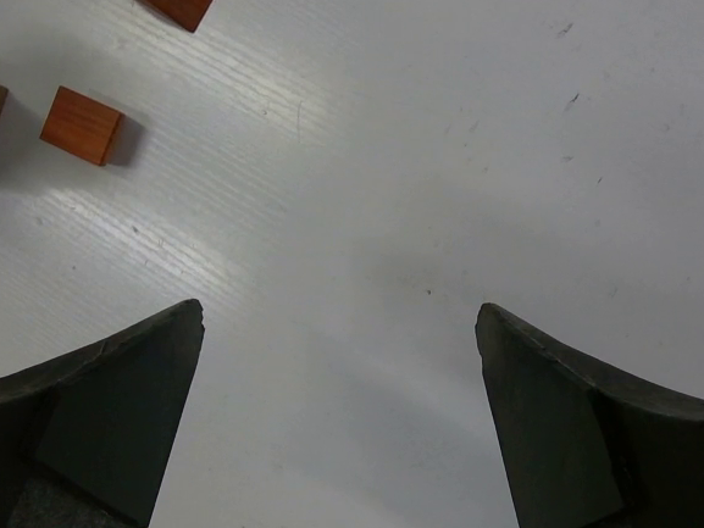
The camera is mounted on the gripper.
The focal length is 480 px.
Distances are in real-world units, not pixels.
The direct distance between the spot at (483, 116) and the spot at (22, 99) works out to 0.250 meters.
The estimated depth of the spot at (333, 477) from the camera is 0.268 meters.
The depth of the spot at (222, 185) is 0.257 meters.
